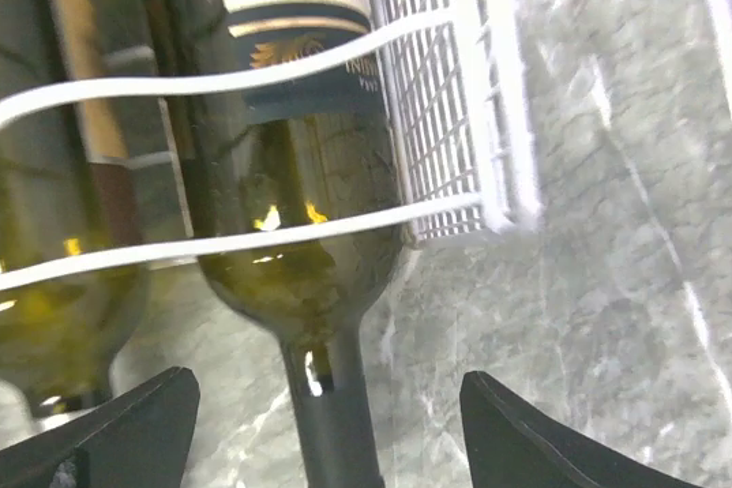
**How far does the hand need to go straight ahead to be even with the wine rack at <475, 210>?
(a) 3.1 cm (b) 1.7 cm**
b

**how much do we shift the wrist sideways to center the fingers on the wine rack at <475, 210>
(a) 3.3 cm right (b) 3.3 cm left**
a

